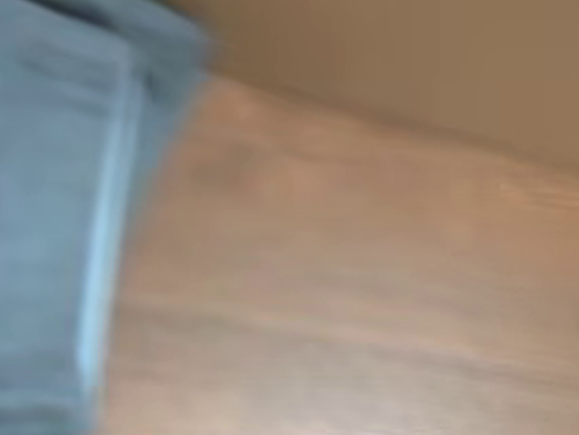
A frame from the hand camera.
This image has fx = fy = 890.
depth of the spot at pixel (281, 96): 599 millimeters
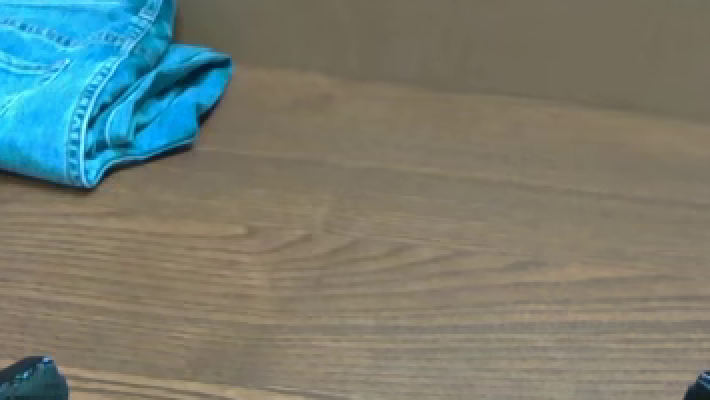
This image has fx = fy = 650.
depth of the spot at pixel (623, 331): 356 millimeters
